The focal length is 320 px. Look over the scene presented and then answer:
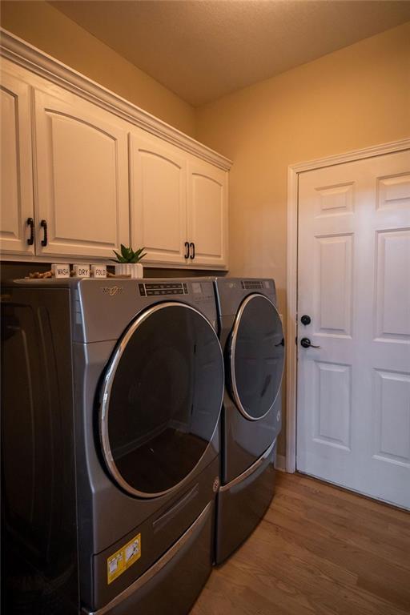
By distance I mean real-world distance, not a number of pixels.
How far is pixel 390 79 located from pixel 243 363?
1811 mm

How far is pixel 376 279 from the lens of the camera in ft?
6.27

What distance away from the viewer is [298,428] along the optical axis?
222 cm

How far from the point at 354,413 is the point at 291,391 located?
1.33ft

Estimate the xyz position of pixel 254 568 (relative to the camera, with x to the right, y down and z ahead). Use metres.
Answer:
(0.23, 1.23, 1.50)

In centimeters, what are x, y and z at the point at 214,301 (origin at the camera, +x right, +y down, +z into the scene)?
(4, -3, 136)

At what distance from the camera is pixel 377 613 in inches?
50.9

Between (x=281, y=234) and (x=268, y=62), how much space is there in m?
1.09

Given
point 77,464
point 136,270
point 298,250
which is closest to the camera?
point 77,464

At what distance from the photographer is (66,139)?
1.36 metres

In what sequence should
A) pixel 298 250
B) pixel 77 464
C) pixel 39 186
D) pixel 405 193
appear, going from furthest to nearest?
pixel 298 250 > pixel 405 193 > pixel 39 186 > pixel 77 464

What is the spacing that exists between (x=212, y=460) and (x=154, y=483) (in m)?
0.39

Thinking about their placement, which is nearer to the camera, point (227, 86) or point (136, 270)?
point (136, 270)

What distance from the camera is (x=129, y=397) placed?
0.93 m

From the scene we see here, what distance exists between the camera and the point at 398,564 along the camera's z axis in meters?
1.52

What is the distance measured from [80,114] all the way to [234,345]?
1.23m

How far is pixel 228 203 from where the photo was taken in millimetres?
2461

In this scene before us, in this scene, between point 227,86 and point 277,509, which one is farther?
point 227,86

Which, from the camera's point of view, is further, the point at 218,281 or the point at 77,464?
the point at 218,281

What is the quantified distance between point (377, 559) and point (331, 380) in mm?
925

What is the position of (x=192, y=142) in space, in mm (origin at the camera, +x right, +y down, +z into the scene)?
(-79, -1046, 2016)

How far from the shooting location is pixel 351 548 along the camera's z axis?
63.7 inches

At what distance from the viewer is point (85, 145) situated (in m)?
1.43
